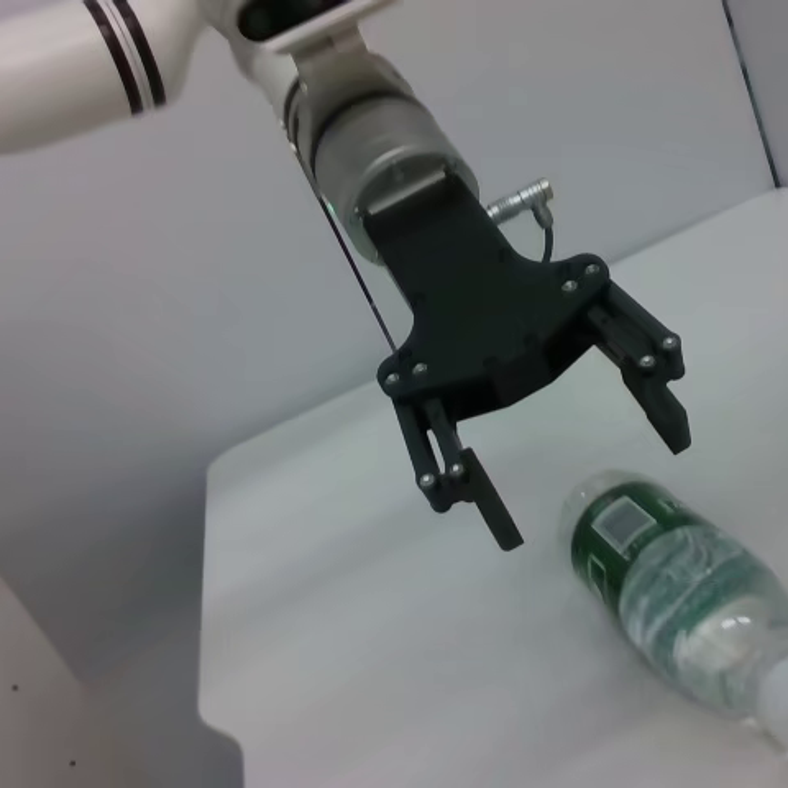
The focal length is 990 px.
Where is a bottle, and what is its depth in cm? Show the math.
Position in the image: (693, 598)
Endpoints: (657, 670), (762, 564)
Size in the image = √((762 − 657)² + (670 − 564)²) = 149 px
Physical size ≈ 5.9 cm
Distance = focal length × physical size ÷ size in the image = 990 × 5.9 ÷ 149 = 39.2 cm
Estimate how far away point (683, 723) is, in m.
0.397
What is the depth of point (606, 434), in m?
0.647
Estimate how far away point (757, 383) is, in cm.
63.0
